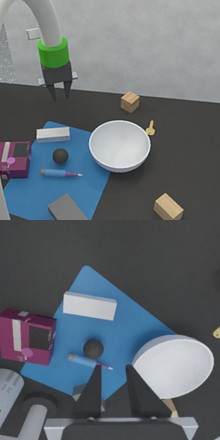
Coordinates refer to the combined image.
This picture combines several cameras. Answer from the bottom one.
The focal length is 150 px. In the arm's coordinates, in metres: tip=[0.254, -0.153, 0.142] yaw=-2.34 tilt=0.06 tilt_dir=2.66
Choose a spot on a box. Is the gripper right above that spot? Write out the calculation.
Box: pixel (26, 335)
Where the gripper would land: (108, 316)
Gap right in the image ≈ -0.136 m
Gap up in the image ≈ -0.026 m
Image right, in the arm's axes = (cos(yaw), sin(yaw)) = (cos(-2.34), sin(-2.34)) = (-0.696, -0.718)
Image up, in the arm's axes = (-sin(yaw), cos(yaw)) = (0.718, -0.696)
Move = gap right × image right + gap up × image up = -0.136 × (-0.696, -0.718) + (-0.026) × (0.718, -0.696) = (0.076, 0.116) m
Goal = tip + move = (0.254, -0.153) + (0.076, 0.116) = (0.330, -0.037) m
Distance to move = √(0.076² + 0.116²) = 0.139 m
Lined up (within 0.02 m)? 0.139 ≥ 0.02, so no
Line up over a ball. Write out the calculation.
Ball: pixel (93, 349)
Where the gripper would land: (108, 316)
Gap right in the image ≈ -0.026 m
Gap up in the image ≈ -0.055 m
Image right, in the arm's axes = (cos(yaw), sin(yaw)) = (cos(-2.34), sin(-2.34)) = (-0.696, -0.718)
Image up, in the arm's axes = (-sin(yaw), cos(yaw)) = (0.718, -0.696)
Move = gap right × image right + gap up × image up = -0.026 × (-0.696, -0.718) + (-0.055) × (0.718, -0.696) = (-0.021, 0.057) m
Goal = tip + move = (0.254, -0.153) + (-0.021, 0.057) = (0.233, -0.096) m
Distance to move = √((-0.021)² + 0.057²) = 0.061 m
Lined up before moving (within 0.02 m)? 0.061 ≥ 0.02, so no
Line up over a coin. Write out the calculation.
Coin: pixel (27, 351)
Where the gripper would land: (108, 316)
Gap right in the image ≈ -0.142 m
Gap up in the image ≈ -0.059 m
Image right, in the arm's axes = (cos(yaw), sin(yaw)) = (cos(-2.34), sin(-2.34)) = (-0.696, -0.718)
Image up, in the arm's axes = (-sin(yaw), cos(yaw)) = (0.718, -0.696)
Move = gap right × image right + gap up × image up = -0.142 × (-0.696, -0.718) + (-0.059) × (0.718, -0.696) = (0.056, 0.143) m
Goal = tip + move = (0.254, -0.153) + (0.056, 0.143) = (0.310, -0.010) m
Distance to move = √(0.056² + 0.143²) = 0.154 m
Lined up before moving (within 0.02 m)? 0.154 ≥ 0.02, so no
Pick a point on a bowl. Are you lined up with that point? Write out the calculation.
Bowl: pixel (173, 364)
Where the gripper would land: (108, 316)
Gap right in the image ≈ 0.149 m
Gap up in the image ≈ -0.122 m
Image right, in the arm's axes = (cos(yaw), sin(yaw)) = (cos(-2.34), sin(-2.34)) = (-0.696, -0.718)
Image up, in the arm's axes = (-sin(yaw), cos(yaw)) = (0.718, -0.696)
Move = gap right × image right + gap up × image up = 0.149 × (-0.696, -0.718) + (-0.122) × (0.718, -0.696) = (-0.191, -0.022) m
Goal = tip + move = (0.254, -0.153) + (-0.191, -0.022) = (0.063, -0.175) m
Distance to move = √((-0.191)² + (-0.022)²) = 0.192 m
Lined up (within 0.02 m)? 0.192 ≥ 0.02, so no
